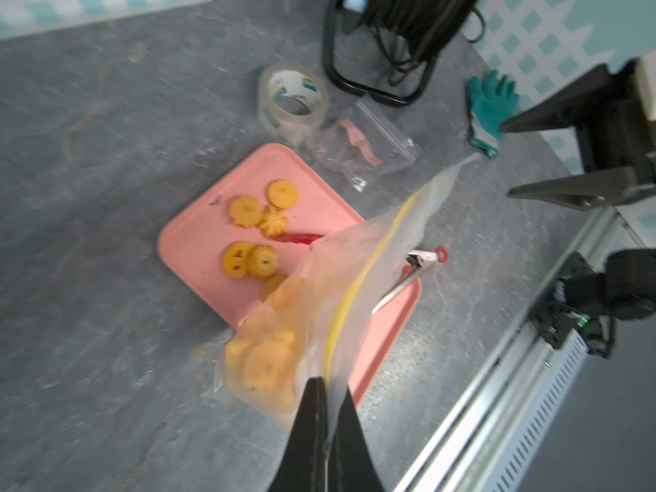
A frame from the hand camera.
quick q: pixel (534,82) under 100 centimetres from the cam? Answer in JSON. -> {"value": true}
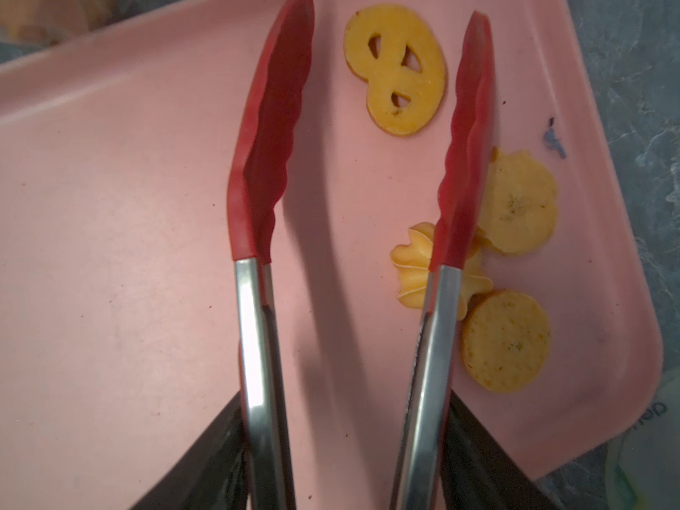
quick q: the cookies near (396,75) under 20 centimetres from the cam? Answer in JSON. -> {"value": true}
